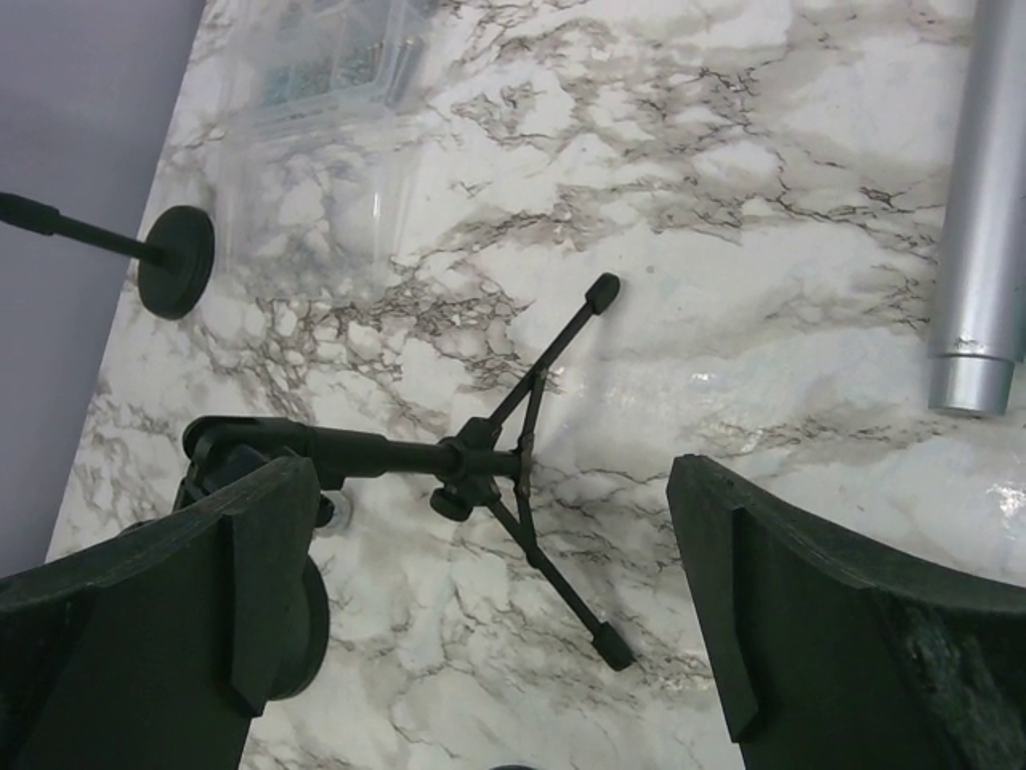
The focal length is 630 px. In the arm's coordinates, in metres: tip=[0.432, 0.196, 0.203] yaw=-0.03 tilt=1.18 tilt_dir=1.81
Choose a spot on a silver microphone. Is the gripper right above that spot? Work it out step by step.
Silver microphone: pixel (980, 223)
Spot straight below the gripper: (713, 500)
Error right in the image ≈ 0.118 m
Error up in the image ≈ 0.096 m
Image right, in the arm's axes = (cos(yaw), sin(yaw)) = (cos(-0.03), sin(-0.03)) = (1.000, -0.030)
Image up, in the arm's axes = (-sin(yaw), cos(yaw)) = (0.030, 1.000)
Move = error right · image right + error up · image up = 0.118 · (1.000, -0.030) + 0.096 · (0.030, 1.000) = (0.121, 0.092) m
Target = tip + move = (0.432, 0.196) + (0.121, 0.092) = (0.553, 0.288) m
Length of the move = √(0.121² + 0.092²) = 0.152 m
Lined up (within 0.02 m)? 0.152 ≥ 0.02, so no
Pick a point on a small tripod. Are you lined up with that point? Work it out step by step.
Small tripod: pixel (523, 466)
Spot straight below the gripper: (713, 500)
Error right in the image ≈ -0.096 m
Error up in the image ≈ 0.022 m
Image right, in the arm's axes = (cos(yaw), sin(yaw)) = (cos(-0.03), sin(-0.03)) = (1.000, -0.030)
Image up, in the arm's axes = (-sin(yaw), cos(yaw)) = (0.030, 1.000)
Move = error right · image right + error up · image up = -0.096 · (1.000, -0.030) + 0.022 · (0.030, 1.000) = (-0.095, 0.025) m
Target = tip + move = (0.432, 0.196) + (-0.095, 0.025) = (0.337, 0.221) m
Length of the move = √((-0.095)² + 0.025²) = 0.098 m
Lined up (within 0.02 m)? 0.098 ≥ 0.02, so no
